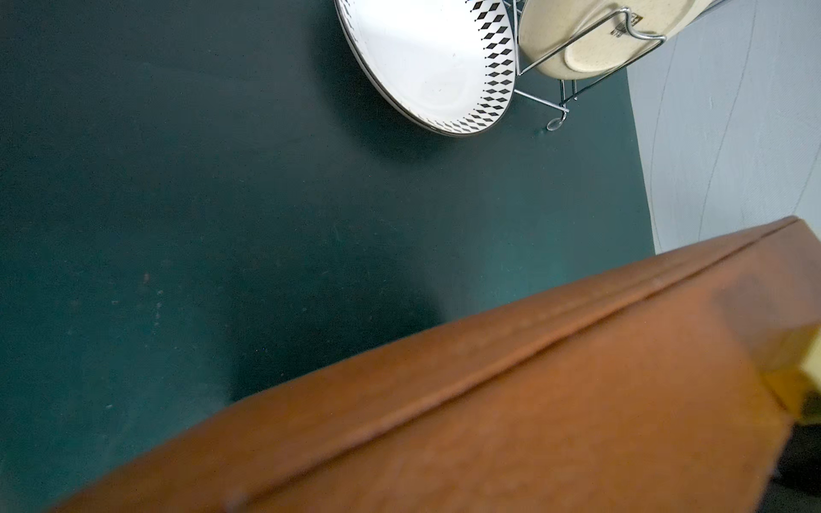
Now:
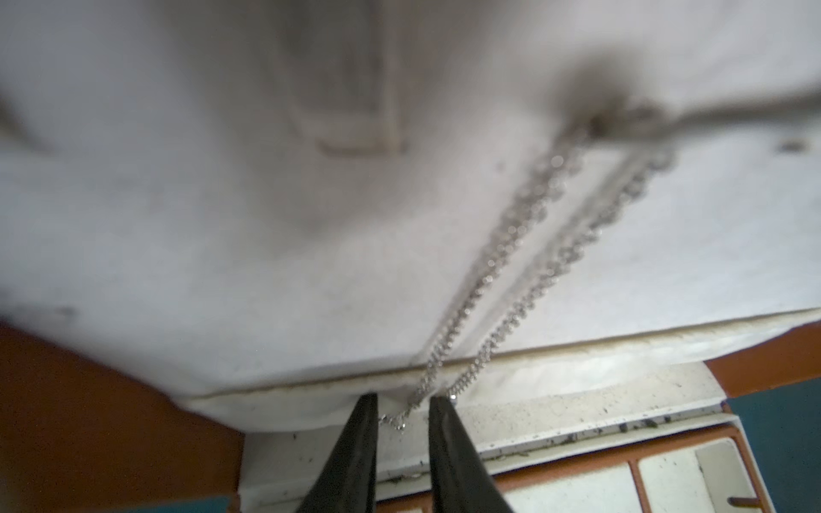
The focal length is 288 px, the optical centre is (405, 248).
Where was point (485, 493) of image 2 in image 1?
moved
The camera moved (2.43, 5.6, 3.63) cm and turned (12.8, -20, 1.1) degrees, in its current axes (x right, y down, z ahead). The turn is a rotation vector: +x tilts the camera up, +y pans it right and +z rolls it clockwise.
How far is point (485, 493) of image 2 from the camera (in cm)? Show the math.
In image 1: it moved, so can't triangulate
Depth: about 5.6 cm
